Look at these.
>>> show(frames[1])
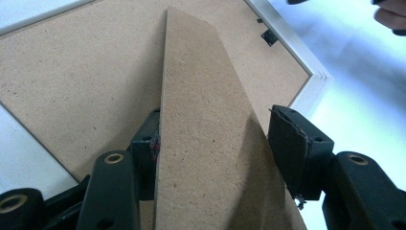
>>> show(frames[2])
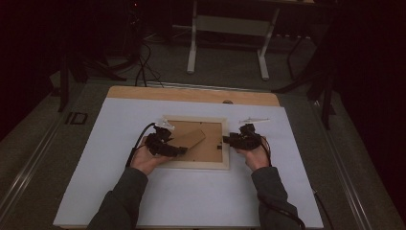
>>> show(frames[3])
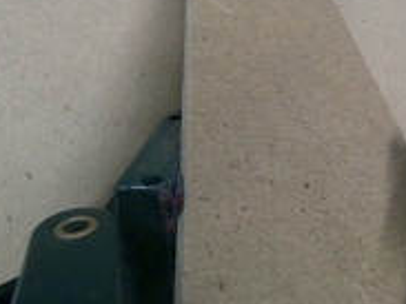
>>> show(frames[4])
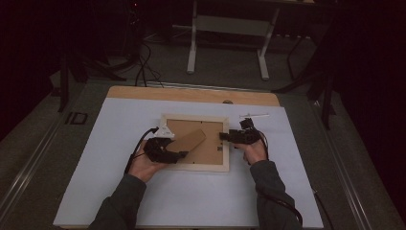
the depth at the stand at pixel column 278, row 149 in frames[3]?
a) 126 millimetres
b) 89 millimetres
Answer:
b) 89 millimetres
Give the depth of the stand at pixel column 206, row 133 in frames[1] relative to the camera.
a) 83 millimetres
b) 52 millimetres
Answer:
a) 83 millimetres
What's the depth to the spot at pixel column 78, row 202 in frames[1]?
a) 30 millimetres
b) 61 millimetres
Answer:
b) 61 millimetres
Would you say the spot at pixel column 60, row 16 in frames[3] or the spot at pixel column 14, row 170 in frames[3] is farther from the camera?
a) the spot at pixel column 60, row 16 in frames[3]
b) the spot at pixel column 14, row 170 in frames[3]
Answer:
a) the spot at pixel column 60, row 16 in frames[3]
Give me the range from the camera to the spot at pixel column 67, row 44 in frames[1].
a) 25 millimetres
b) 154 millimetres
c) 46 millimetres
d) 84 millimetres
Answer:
b) 154 millimetres
